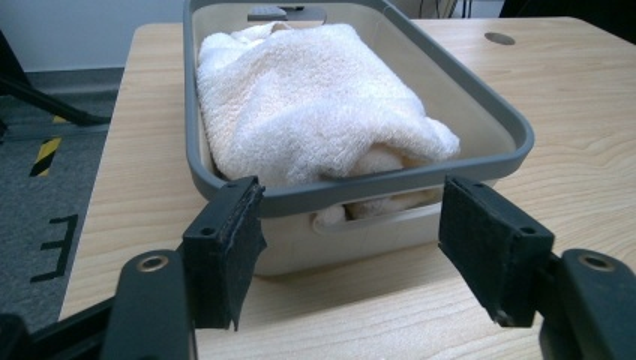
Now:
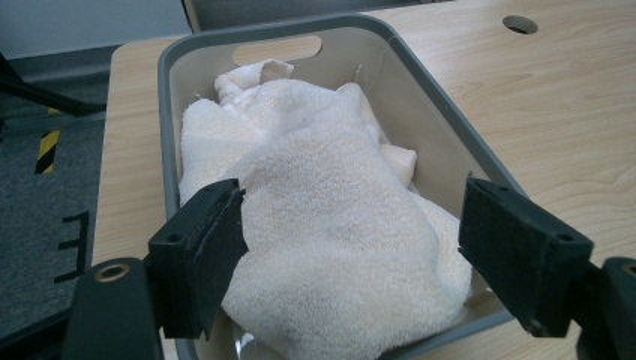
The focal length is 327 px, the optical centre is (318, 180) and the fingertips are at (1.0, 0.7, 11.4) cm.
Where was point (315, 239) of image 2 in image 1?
[316, 101]
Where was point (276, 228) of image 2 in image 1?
[282, 97]
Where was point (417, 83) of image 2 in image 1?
[409, 39]
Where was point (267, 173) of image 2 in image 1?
[277, 56]
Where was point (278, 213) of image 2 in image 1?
[283, 86]
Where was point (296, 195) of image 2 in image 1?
[301, 72]
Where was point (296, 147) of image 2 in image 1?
[303, 38]
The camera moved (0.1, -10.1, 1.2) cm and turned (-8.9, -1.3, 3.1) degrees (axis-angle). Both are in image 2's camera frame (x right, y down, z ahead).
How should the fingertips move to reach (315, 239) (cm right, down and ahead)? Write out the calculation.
Same point in image 1: (316, 101)
Lens distortion: small
Without the rotation = (316, 101) rotated by (8.9, 1.3, -3.1) degrees = (318, 45)
Parallax in y = 45 - 239 = -194 px
Pixels from centre = 45 - 180 = -135 px
Depth = (focal length · move down - pixels from centre · move ahead) / parallax = (327 · (-10.1) - (-135) · 1.2) / (-194) = (-3302.7 - (-162)) / (-194) = -3140.7 / (-194) = 16.2 cm
Right of the camera = (x - centre x) · depth / focal length = (315 - 318) · 16.2 / 327 = -0.1 cm
Down from the camera = (y - centre y) · depth / focal length = (239 - 180) · 16.2 / 327 = 2.9 cm
Offset = (right, down, depth) - fingertips = (-0.1, 2.9, 16.2) - (1.0, 0.7, 11.4) = (-1.1, 2.2, 4.8) cm
Between the fingers? no
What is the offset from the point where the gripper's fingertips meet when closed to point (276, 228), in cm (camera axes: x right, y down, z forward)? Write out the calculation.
Same point in image 1: (282, 97)
Lens distortion: small
Without the rotation = (282, 97) rotated by (8.9, 1.3, -3.1) degrees = (282, 43)
Parallax in y = 43 - 228 = -185 px
Pixels from centre = 43 - 180 = -137 px
Depth = (focal length · move down - pixels from centre · move ahead) / parallax = (327 · (-10.1) - (-137) · 1.2) / (-185) = (-3302.7 - (-164.4)) / (-185) = -3138.3 / (-185) = 17.0 cm
Right of the camera = (x - centre x) · depth / focal length = (276 - 318) · 17.0 / 327 = -2.2 cm
Down from the camera = (y - centre y) · depth / focal length = (228 - 180) · 17.0 / 327 = 2.5 cm
Offset = (right, down, depth) - fingertips = (-2.2, 2.5, 17.0) - (1.0, 0.7, 11.4) = (-3.2, 1.8, 5.6) cm
Between the fingers? no
